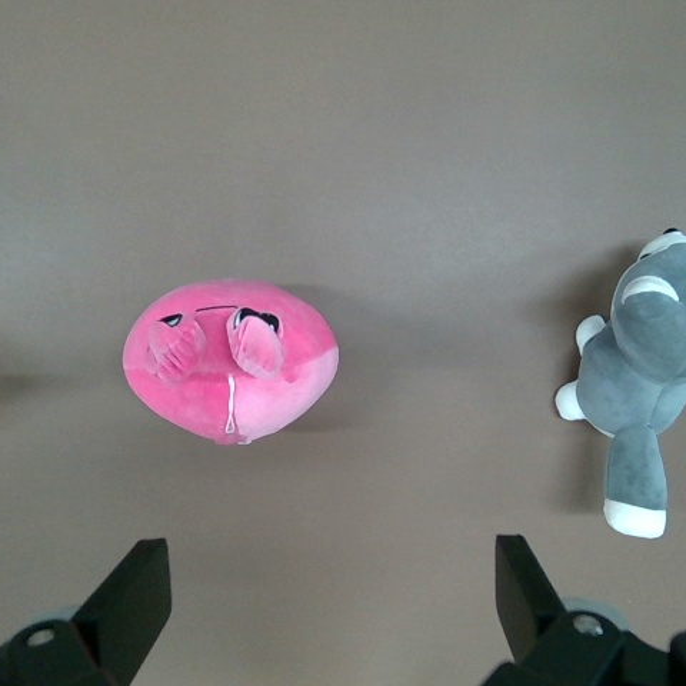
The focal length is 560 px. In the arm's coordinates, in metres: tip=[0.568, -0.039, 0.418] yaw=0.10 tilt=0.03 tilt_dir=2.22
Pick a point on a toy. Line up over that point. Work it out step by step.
Toy: at (227, 356)
Going straight down, the gripper lands at: (362, 366)
Offset right in the image ≈ -0.100 m
Offset up in the image ≈ 0.028 m
Image right, in the arm's axes = (cos(yaw), sin(yaw)) = (cos(0.10), sin(0.10)) = (0.995, 0.100)
Image up, in the arm's axes = (-sin(yaw), cos(yaw)) = (-0.100, 0.995)
Move = offset right · image right + offset up · image up = -0.100 · (0.995, 0.100) + 0.028 · (-0.100, 0.995) = (-0.102, 0.018) m
Goal = tip + move = (0.568, -0.039) + (-0.102, 0.018) = (0.466, -0.021) m
Length of the move = √((-0.102)² + 0.018²) = 0.104 m
Lined up to begin with (within 0.02 m)? 0.104 ≥ 0.02, so no
